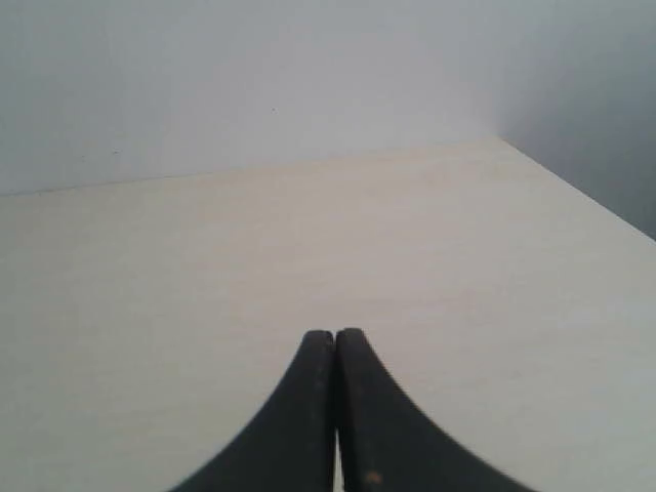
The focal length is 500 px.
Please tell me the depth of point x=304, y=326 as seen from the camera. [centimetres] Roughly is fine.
41 centimetres
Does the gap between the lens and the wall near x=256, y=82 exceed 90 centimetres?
no
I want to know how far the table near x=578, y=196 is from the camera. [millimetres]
589 millimetres
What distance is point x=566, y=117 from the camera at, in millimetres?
771 millimetres
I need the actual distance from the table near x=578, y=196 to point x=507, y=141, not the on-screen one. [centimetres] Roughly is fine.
21 centimetres
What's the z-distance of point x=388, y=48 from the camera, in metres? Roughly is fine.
0.66 metres
